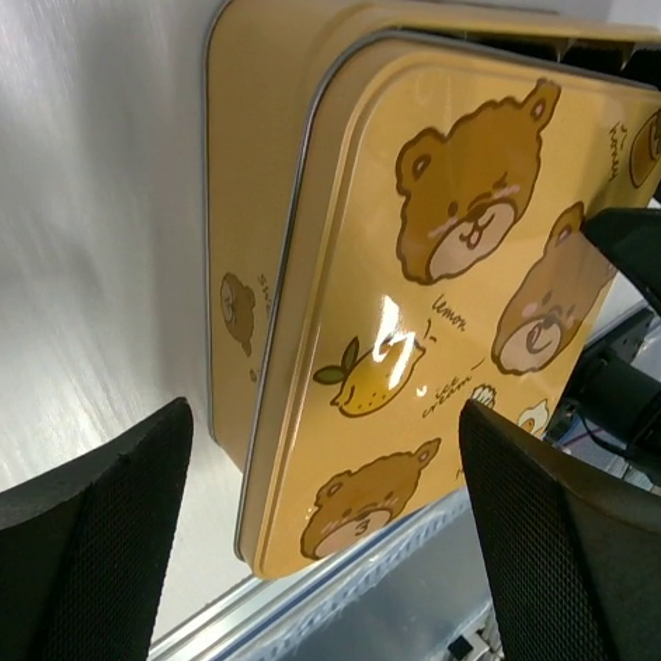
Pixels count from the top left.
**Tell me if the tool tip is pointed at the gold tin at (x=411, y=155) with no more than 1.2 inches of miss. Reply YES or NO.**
NO

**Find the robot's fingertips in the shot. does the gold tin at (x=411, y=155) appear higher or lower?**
The gold tin at (x=411, y=155) is higher in the shot.

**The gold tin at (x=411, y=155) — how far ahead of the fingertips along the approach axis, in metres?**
0.030 metres more.

